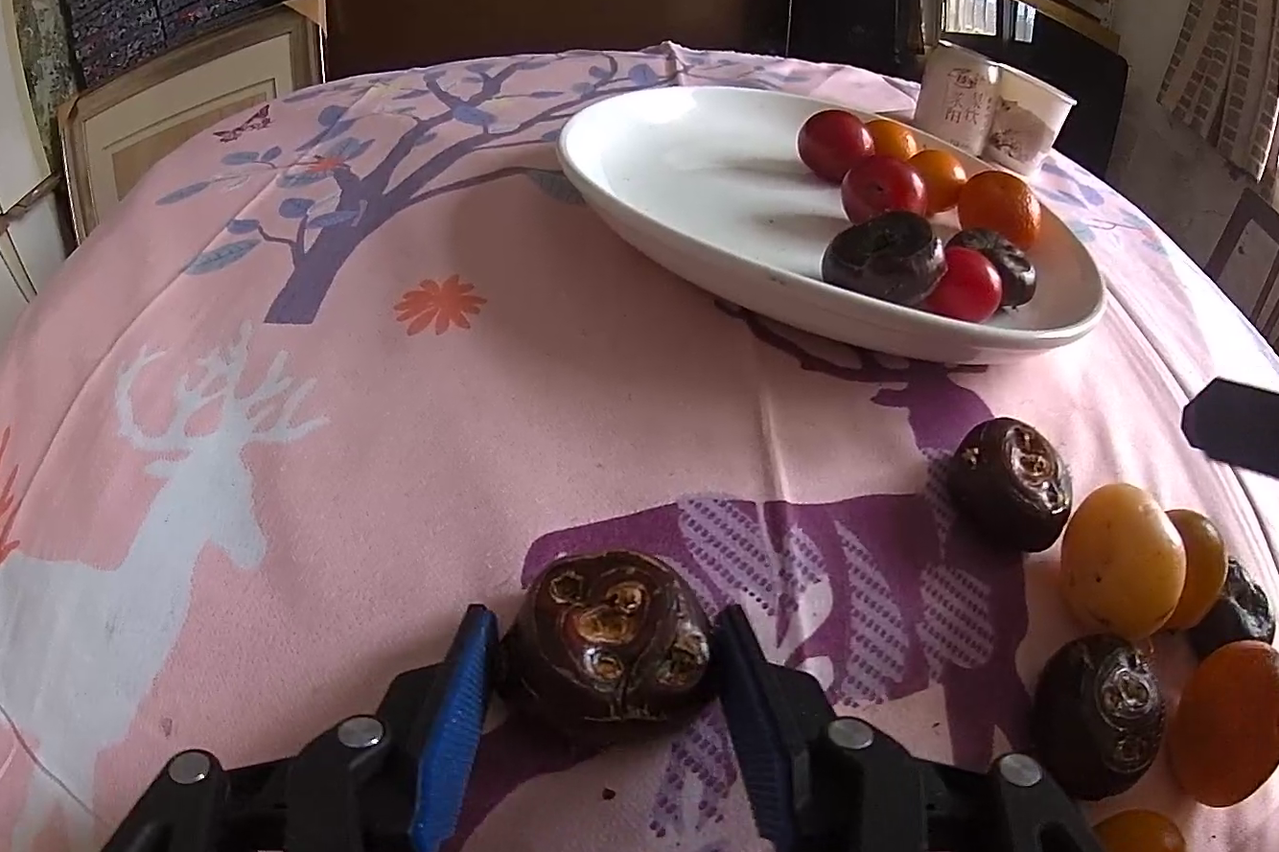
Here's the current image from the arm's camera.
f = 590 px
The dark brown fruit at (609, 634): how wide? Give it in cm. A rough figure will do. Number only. 4
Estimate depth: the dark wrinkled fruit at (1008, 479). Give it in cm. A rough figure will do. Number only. 13
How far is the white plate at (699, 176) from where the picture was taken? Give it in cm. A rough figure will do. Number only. 26
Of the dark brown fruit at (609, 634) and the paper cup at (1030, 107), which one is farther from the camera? paper cup
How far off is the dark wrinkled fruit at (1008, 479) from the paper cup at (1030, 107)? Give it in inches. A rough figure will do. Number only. 16
